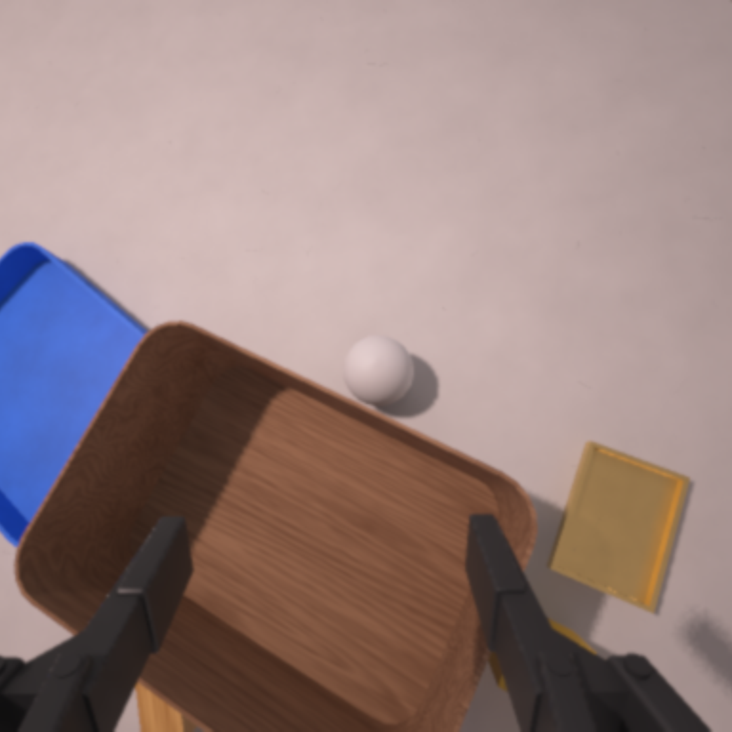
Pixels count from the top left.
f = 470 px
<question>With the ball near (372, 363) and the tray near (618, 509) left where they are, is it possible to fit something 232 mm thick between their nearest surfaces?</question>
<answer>no</answer>
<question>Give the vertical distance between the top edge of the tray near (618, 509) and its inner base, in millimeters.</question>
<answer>8 mm</answer>
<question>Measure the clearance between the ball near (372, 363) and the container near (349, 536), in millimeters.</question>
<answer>11 mm</answer>
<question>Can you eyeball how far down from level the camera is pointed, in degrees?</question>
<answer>74 deg</answer>
